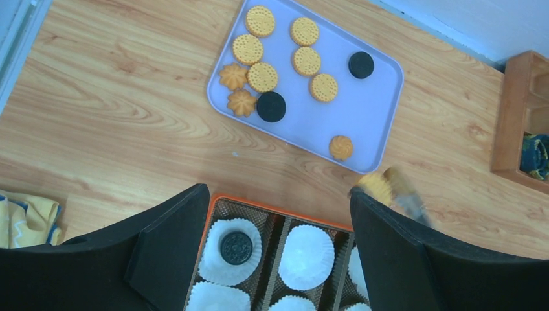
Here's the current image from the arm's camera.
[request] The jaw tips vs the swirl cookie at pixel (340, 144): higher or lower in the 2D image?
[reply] Lower.
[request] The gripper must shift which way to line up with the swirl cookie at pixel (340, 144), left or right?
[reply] Right.
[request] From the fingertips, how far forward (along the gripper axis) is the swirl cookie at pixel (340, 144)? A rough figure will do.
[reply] 23 cm.
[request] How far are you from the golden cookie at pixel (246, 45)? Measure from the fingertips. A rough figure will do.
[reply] 34 cm.
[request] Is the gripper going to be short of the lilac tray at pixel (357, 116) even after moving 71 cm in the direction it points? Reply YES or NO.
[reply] NO.
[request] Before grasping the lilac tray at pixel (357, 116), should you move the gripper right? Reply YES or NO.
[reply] YES.
